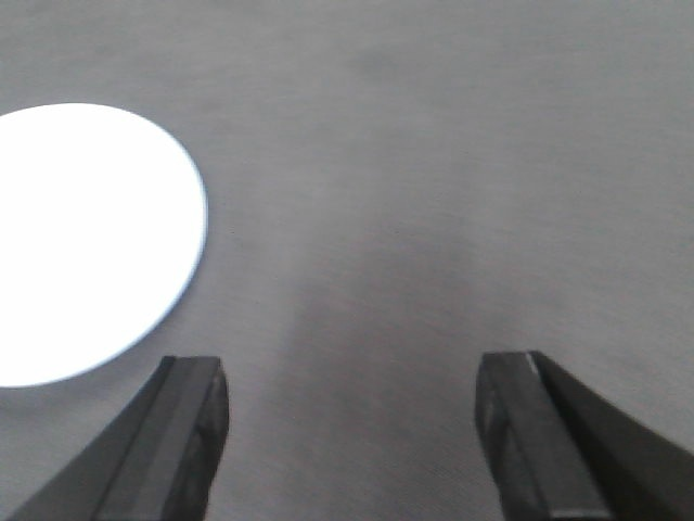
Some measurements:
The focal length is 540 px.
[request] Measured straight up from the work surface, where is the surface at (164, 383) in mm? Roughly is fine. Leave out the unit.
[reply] 204
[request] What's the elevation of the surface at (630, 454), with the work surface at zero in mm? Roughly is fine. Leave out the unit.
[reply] 226
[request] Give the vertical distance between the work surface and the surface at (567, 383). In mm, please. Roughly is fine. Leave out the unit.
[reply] 208
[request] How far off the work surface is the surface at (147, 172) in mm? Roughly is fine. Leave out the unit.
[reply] 16
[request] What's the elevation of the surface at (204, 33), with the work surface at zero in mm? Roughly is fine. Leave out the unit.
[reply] 0
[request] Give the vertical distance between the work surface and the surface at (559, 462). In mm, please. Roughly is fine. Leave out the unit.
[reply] 220
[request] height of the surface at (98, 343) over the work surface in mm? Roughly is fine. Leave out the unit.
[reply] 17
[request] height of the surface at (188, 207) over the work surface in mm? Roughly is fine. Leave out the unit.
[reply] 19
